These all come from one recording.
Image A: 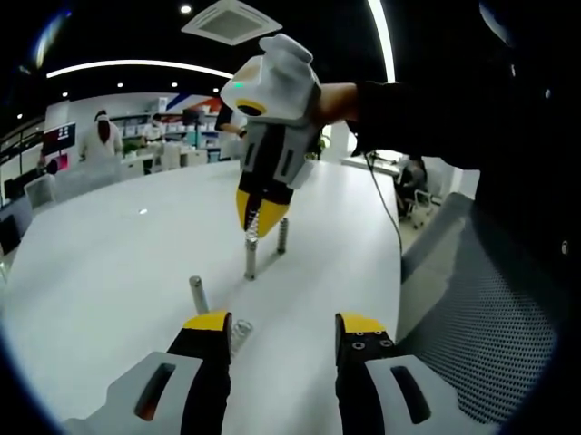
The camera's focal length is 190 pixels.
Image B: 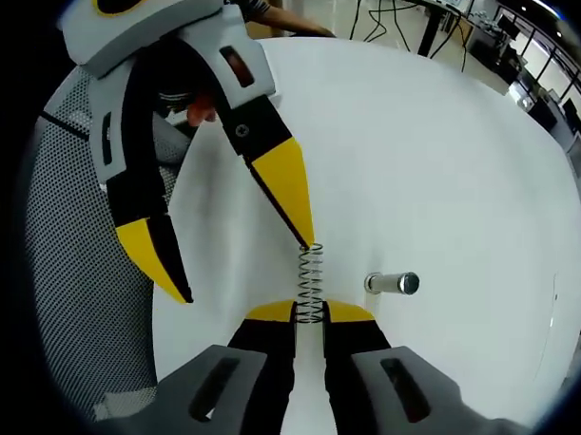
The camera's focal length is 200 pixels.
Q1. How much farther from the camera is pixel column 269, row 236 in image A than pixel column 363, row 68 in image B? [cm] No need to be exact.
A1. 13 centimetres

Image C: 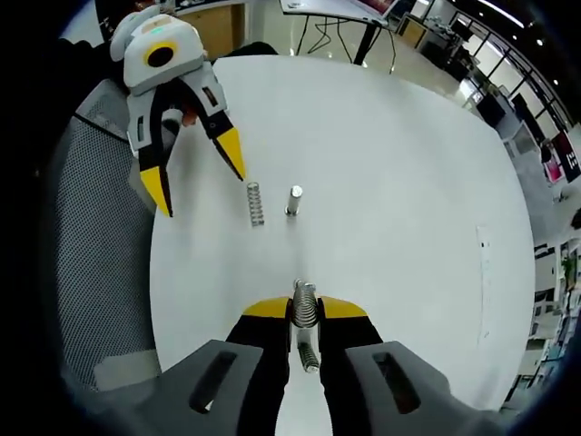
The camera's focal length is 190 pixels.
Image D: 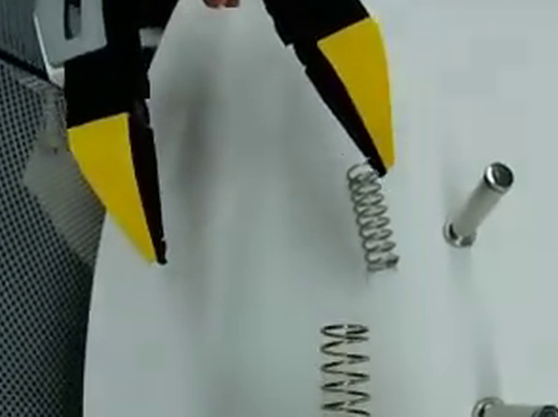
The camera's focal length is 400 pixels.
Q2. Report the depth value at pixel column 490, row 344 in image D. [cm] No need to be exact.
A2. ~16 centimetres

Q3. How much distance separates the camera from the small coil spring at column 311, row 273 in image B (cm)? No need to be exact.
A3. ~14 centimetres

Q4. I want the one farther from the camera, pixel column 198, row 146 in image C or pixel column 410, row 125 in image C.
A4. pixel column 410, row 125 in image C

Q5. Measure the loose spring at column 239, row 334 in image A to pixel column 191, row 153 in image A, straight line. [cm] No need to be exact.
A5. ~300 centimetres

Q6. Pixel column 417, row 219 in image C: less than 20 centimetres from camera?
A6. no

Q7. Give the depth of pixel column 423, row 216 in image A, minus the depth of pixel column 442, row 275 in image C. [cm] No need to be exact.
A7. 302 centimetres

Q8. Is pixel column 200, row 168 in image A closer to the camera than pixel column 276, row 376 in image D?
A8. no

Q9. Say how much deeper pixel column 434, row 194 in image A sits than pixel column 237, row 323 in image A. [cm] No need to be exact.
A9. ~343 centimetres

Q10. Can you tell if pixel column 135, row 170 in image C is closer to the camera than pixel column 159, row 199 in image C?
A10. no

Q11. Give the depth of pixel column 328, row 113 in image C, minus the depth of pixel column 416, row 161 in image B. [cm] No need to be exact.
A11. 13 centimetres

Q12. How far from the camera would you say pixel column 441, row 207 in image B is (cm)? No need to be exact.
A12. ~15 centimetres

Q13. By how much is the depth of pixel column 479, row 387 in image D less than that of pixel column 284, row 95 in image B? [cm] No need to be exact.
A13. 6 centimetres

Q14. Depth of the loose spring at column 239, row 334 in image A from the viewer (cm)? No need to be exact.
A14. ~16 centimetres

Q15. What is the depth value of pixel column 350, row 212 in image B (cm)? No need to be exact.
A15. ~16 centimetres

